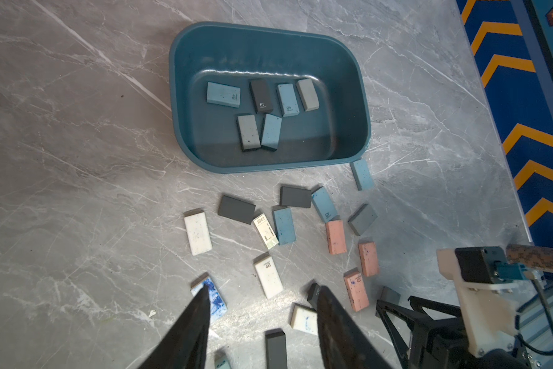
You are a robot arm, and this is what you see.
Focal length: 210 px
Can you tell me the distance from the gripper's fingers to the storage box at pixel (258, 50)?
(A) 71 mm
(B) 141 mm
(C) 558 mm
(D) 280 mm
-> (D) 280 mm
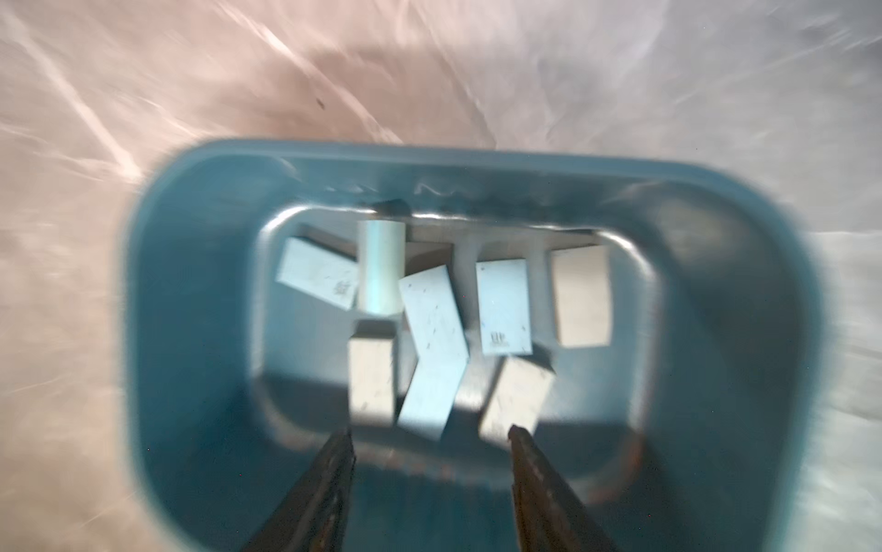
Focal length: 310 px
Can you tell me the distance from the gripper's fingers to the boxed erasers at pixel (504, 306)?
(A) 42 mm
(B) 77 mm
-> (B) 77 mm
